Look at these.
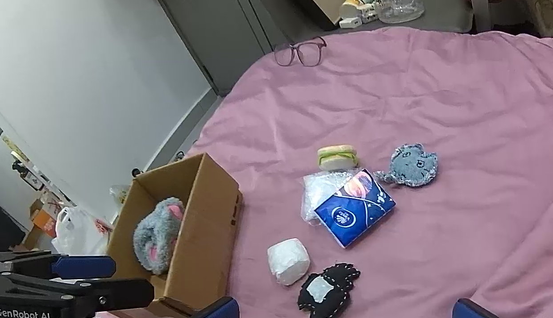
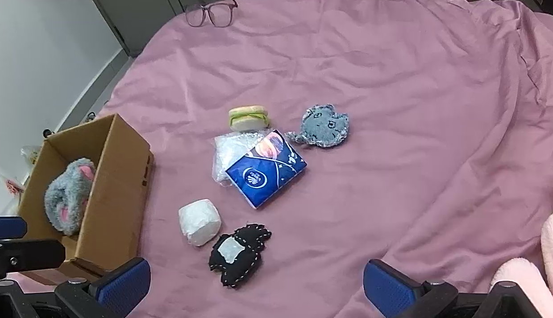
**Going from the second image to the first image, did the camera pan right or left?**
left

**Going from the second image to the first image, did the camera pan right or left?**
left

